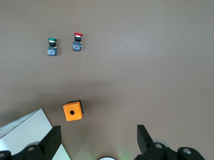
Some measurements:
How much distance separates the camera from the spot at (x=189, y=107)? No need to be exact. Roughly 66 centimetres
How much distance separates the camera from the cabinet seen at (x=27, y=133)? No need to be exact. Roughly 50 centimetres
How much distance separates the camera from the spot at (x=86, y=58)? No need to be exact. Roughly 63 centimetres
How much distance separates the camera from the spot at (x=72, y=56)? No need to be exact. Roughly 63 centimetres
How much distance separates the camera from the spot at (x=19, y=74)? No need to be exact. Roughly 65 centimetres
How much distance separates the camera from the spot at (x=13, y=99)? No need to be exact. Roughly 67 centimetres
